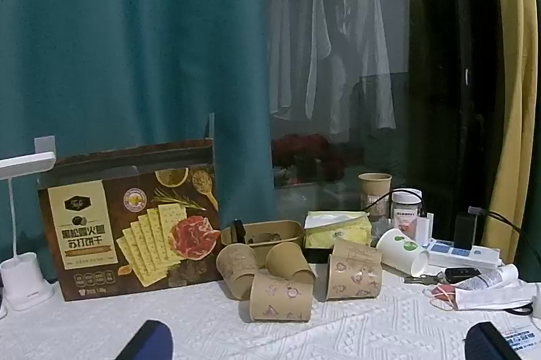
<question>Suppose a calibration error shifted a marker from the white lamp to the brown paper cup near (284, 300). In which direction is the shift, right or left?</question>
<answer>right</answer>
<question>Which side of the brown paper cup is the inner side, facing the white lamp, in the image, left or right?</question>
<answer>left</answer>
